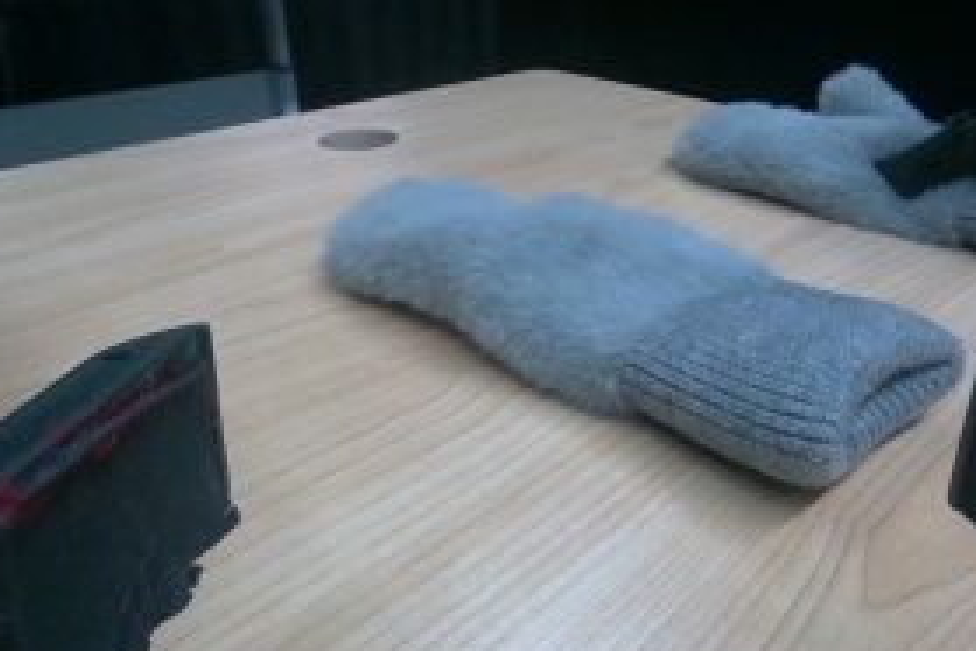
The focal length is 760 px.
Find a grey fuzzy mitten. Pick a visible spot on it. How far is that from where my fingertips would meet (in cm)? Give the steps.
Where the fingertips would meet: pixel (582, 383), depth: about 11.4 cm
Grey fuzzy mitten: pixel (638, 320), depth: about 22.9 cm
Ahead = object depth - fingertip depth = 22.9 - 11.4 = 11.5 cm
Right of the fingertips: about 2.7 cm
Down from the fingertips: about -1.1 cm
Distance = sqrt(ahead^2 + right^2 + down^2) = sqrt(11.5^2 + 2.7^2 + (-1.1)^2) = 11.9 cm
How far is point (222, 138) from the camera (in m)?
0.488
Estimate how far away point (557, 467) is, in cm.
20.5
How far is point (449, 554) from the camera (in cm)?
17.8
